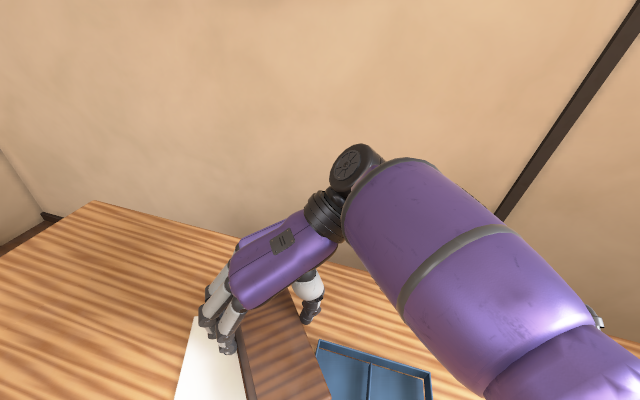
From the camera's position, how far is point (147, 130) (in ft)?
3.750

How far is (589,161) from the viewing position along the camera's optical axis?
0.812 metres

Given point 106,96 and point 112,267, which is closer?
point 112,267

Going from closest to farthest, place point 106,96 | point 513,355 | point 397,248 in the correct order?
point 513,355 < point 397,248 < point 106,96

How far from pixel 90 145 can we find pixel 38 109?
0.256 metres

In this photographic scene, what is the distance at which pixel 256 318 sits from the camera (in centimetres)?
51.8

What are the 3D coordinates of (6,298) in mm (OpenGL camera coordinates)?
(-677, -213, -563)

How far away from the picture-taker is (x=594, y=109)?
0.734m

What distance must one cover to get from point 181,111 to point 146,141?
279 millimetres

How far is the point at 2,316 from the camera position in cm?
53.4

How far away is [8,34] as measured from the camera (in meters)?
1.031

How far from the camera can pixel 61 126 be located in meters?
1.249

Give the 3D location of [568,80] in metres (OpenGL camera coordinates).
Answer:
(0.678, 0.326, -0.711)

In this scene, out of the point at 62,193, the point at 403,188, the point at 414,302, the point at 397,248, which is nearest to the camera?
the point at 414,302

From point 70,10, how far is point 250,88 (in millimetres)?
687

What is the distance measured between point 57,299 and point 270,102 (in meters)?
0.787

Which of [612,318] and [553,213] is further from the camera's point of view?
[612,318]

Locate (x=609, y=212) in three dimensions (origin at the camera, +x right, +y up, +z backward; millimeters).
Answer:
(983, -42, -886)

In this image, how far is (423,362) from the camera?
0.555m

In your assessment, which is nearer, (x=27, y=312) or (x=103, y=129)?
(x=27, y=312)

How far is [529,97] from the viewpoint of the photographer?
0.754m

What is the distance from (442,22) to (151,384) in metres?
1.057

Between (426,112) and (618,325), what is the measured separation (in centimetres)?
132.4
